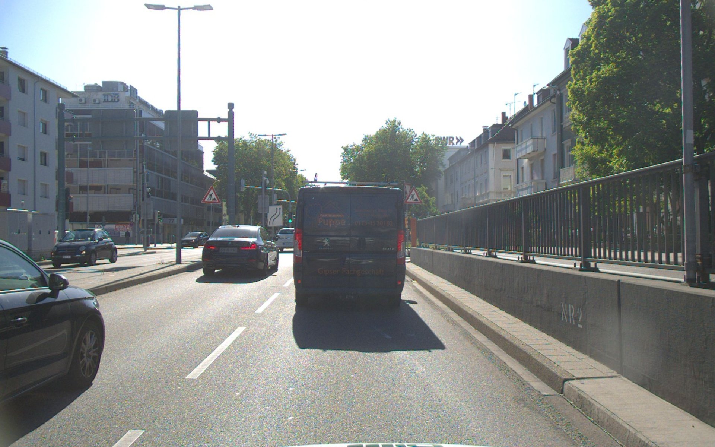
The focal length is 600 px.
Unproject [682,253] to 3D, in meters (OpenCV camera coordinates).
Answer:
(2.73, 0.28, 5.14)

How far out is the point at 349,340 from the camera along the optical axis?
8.01m

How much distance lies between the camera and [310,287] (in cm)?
1041

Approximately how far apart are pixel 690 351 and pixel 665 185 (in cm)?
162

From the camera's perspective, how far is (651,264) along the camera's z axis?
565 cm

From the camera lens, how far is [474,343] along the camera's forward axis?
7789 mm

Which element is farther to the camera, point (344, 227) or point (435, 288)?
point (435, 288)

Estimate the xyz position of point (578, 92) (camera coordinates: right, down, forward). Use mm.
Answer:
(7973, -4482, 22293)

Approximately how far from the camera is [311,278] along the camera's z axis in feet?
34.2

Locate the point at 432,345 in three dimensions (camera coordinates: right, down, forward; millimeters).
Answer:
(889, 1533, 7710)

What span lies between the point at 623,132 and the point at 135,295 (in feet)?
60.2

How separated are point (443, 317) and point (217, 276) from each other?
928cm

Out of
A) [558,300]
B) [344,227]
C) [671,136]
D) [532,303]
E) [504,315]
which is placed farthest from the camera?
[671,136]

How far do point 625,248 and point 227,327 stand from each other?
5549mm

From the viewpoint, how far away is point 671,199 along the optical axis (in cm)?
536

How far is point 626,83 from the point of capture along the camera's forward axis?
20.4 meters

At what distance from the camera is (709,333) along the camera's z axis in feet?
13.8

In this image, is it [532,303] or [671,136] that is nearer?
[532,303]

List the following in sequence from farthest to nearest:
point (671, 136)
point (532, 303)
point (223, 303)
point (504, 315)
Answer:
1. point (671, 136)
2. point (223, 303)
3. point (504, 315)
4. point (532, 303)

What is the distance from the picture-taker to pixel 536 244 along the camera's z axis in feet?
30.0

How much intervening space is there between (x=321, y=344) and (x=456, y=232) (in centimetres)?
865

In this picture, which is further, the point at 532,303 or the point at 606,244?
the point at 532,303

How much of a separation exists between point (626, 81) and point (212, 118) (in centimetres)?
1961
